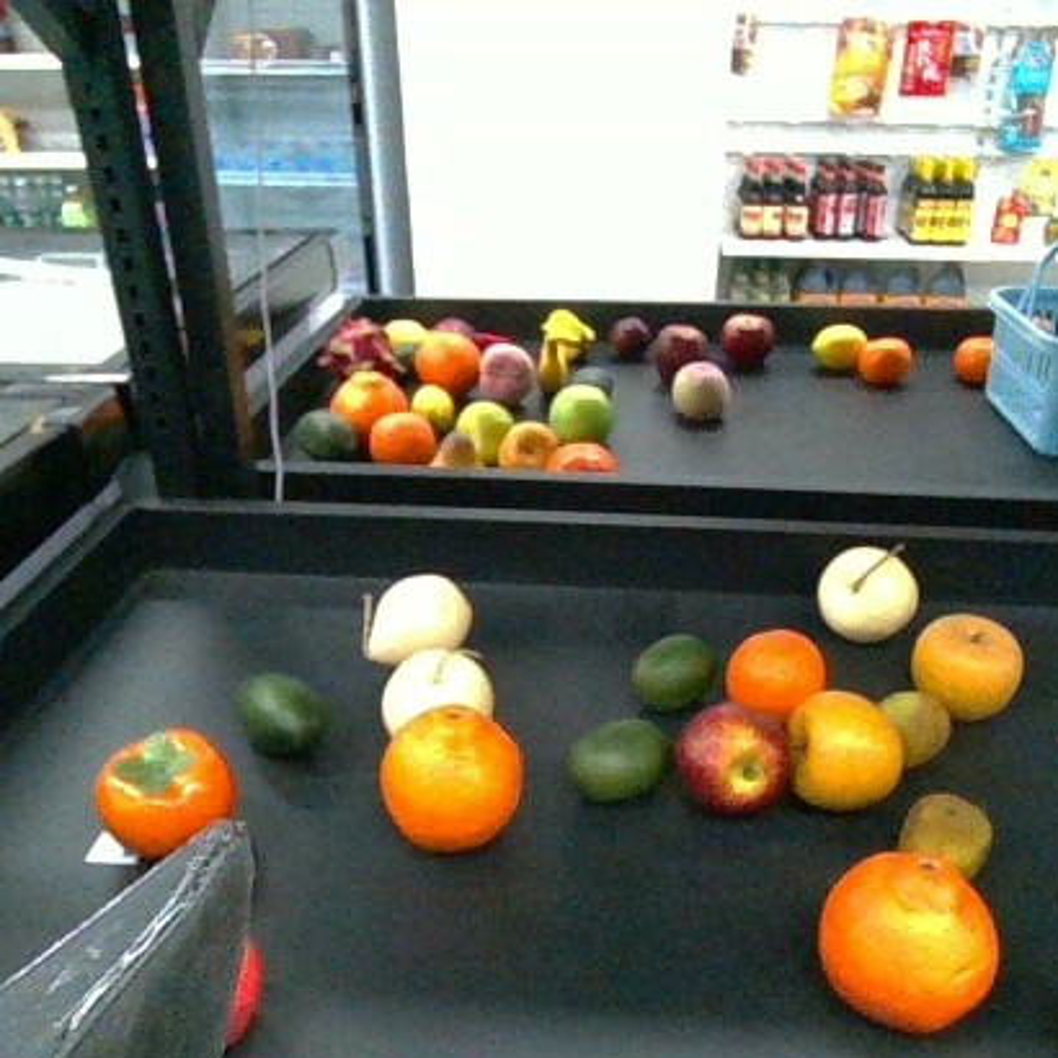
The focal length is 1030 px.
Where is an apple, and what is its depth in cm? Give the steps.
Position in the image: (728, 747)
Edges: (677, 758), (788, 758)
Size in pixels = 788 - 677 = 111 px
Real size ≈ 8.0 cm
Distance = focal length × real size / size in pixels = 1030 × 8.0 / 111 = 74.2 cm
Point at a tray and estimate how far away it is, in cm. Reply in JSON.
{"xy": [501, 1033], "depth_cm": 59.9}
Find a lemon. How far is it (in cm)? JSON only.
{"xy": [839, 347], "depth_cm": 182.5}
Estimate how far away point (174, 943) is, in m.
0.083
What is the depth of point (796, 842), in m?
0.735
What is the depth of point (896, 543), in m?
1.019
